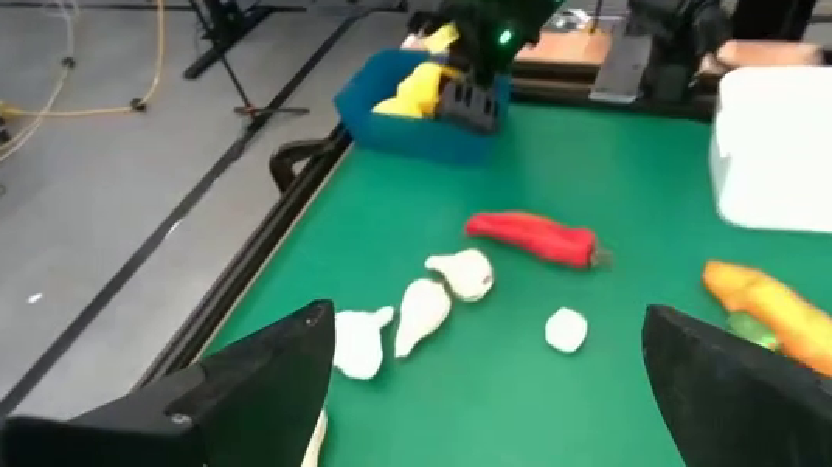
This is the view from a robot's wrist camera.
The sideways direction that takes the gripper toward the red pepper is right.
On the horizontal axis of the image, the orange carrot is positioned relative to the gripper on the right.
Toward the orange carrot, the red pepper must move in the image in this vertical direction: down.
